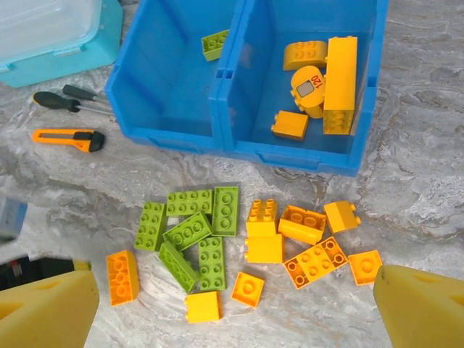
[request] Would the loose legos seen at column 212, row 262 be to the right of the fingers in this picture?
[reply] No
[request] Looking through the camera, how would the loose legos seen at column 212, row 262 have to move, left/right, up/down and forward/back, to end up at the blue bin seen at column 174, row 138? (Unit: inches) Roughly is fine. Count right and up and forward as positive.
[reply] [-2, 6, 1]
